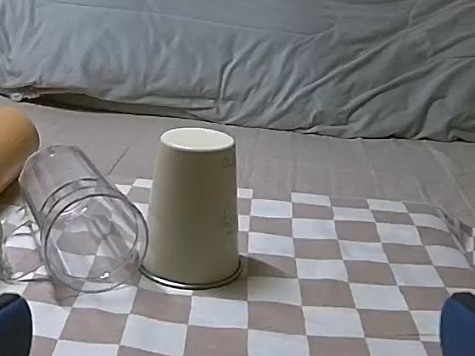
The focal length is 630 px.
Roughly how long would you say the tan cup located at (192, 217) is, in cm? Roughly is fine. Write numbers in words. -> Twelve centimetres.
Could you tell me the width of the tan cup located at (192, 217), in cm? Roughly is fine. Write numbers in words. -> Six centimetres.
